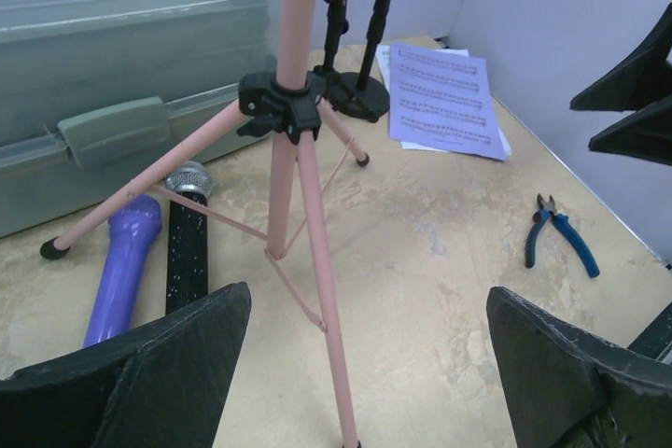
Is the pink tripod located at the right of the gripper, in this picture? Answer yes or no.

no

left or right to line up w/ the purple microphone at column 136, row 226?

I'm going with left.

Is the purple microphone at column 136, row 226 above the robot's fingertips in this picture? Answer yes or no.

Yes.

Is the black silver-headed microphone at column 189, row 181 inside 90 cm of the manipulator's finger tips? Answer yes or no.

yes

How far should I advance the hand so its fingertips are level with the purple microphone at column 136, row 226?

19.4 cm ahead.

